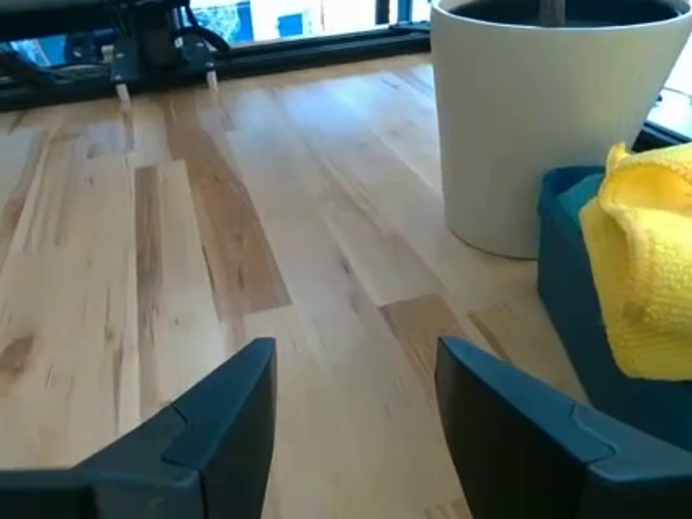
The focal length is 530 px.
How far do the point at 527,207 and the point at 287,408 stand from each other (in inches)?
7.03

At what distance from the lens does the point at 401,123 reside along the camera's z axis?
1.745ft

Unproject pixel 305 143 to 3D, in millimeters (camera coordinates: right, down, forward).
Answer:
(-39, -109, 498)

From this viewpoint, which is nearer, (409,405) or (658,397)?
(658,397)

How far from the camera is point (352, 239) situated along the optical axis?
14.20 inches

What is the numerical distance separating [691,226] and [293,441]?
0.170 metres

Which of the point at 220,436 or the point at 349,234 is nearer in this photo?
the point at 220,436

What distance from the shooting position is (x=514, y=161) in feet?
0.977

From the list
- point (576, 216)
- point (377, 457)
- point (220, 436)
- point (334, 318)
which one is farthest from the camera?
point (334, 318)

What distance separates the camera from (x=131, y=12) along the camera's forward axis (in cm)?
59.4

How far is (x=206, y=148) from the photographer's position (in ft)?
1.631

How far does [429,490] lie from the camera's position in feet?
0.691

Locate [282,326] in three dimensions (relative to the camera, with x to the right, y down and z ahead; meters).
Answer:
(-0.035, 0.037, 0.290)

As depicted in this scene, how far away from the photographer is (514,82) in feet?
0.883

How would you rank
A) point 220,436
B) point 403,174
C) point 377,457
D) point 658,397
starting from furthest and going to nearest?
1. point 403,174
2. point 377,457
3. point 658,397
4. point 220,436

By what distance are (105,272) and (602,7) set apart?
0.348 meters

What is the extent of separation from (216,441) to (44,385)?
0.240 m

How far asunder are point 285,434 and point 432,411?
0.067m

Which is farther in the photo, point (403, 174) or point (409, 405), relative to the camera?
point (403, 174)

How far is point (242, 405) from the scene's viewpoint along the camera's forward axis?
0.072 m

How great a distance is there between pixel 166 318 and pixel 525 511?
0.258 meters

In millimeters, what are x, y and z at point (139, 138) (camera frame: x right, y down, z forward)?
(-207, -122, 521)

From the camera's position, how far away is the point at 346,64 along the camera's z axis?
2.321 feet
